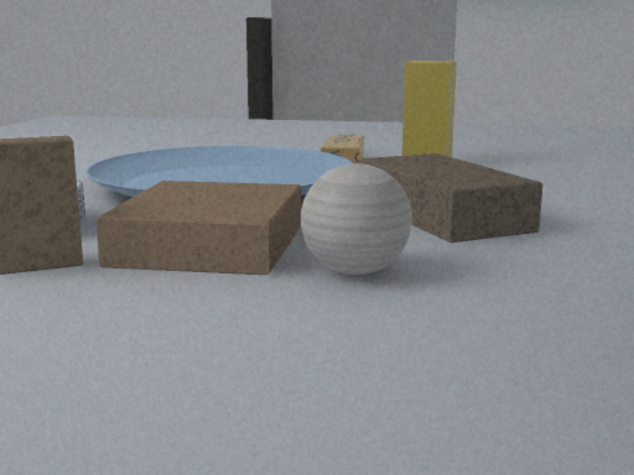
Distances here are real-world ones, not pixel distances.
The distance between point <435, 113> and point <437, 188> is 17.5 centimeters.
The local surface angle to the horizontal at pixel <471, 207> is 90 degrees.
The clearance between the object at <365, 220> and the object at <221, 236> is 1.1 centimeters.
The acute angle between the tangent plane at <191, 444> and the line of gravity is 90 degrees.
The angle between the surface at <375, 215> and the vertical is 16 degrees.
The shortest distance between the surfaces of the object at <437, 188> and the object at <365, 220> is 4.0 centimeters.
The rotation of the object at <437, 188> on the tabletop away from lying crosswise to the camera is 67 degrees.
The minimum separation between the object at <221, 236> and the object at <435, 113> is 17.5 centimeters.
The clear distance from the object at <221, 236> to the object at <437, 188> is 5.0 centimeters.
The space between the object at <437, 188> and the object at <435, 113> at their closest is 7.9 centimeters.
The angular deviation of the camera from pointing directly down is 75 degrees.
